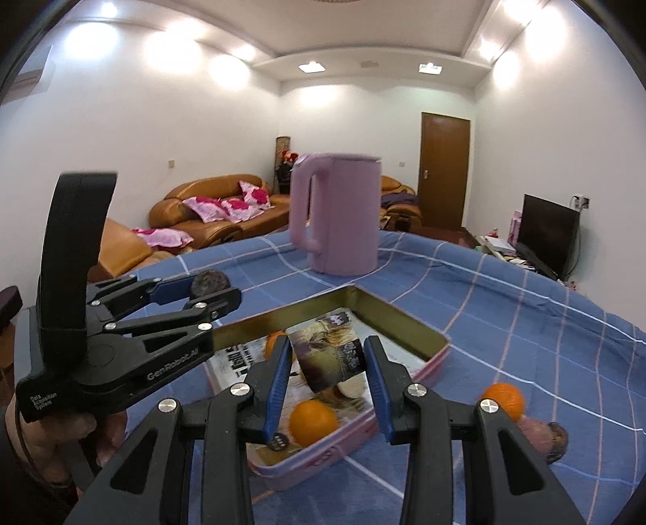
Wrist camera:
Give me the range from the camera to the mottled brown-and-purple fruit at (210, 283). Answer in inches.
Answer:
about 7.3 in
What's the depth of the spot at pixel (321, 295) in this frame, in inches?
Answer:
about 11.3 in
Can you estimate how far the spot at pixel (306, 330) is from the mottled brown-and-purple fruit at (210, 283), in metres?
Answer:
about 0.114 m
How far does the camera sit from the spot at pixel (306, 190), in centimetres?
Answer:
about 36.0 cm
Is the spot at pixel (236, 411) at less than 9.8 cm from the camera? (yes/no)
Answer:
yes
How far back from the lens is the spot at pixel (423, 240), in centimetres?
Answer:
about 46.4 cm
